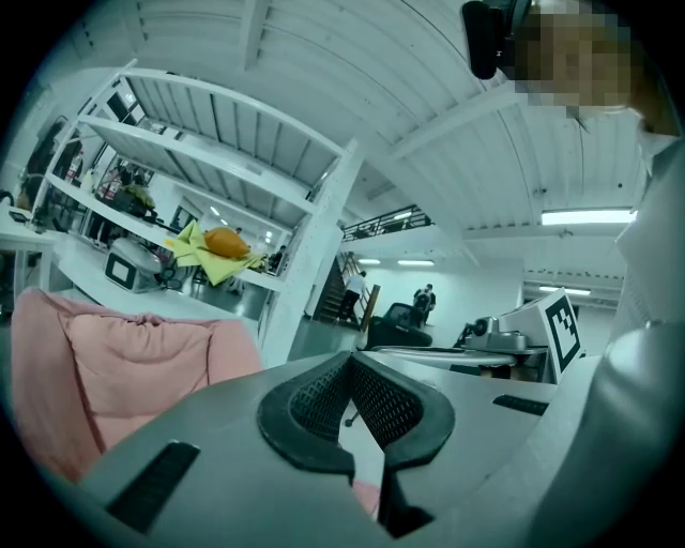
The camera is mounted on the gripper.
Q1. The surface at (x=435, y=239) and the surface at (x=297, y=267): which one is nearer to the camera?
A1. surface at (x=297, y=267)

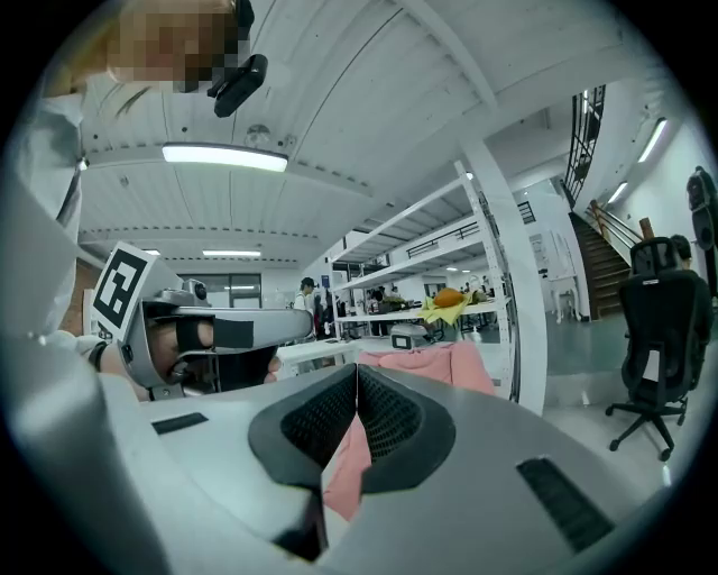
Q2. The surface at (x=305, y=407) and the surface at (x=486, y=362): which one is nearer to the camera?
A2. surface at (x=305, y=407)

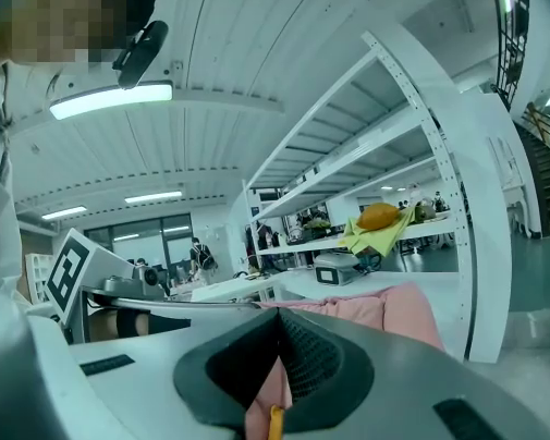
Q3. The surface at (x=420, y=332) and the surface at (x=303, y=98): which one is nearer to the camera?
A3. surface at (x=420, y=332)

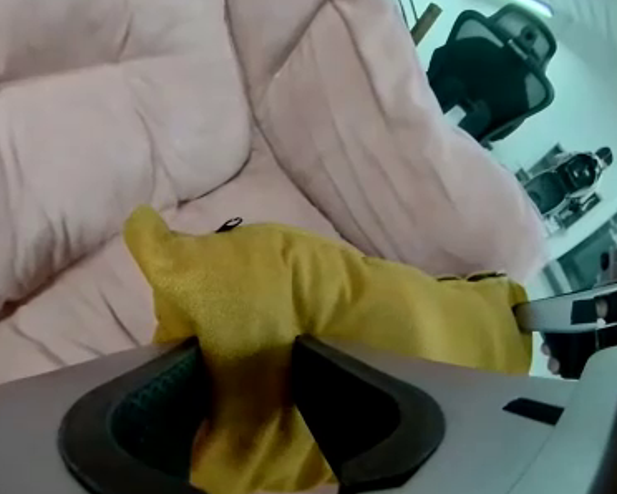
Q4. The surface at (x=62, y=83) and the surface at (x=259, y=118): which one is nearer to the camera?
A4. surface at (x=62, y=83)

